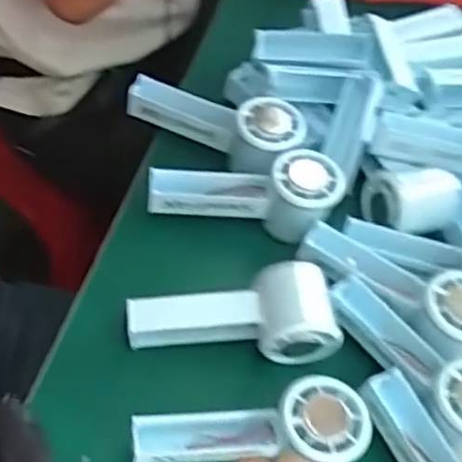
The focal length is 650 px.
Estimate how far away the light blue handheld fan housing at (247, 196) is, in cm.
53.8
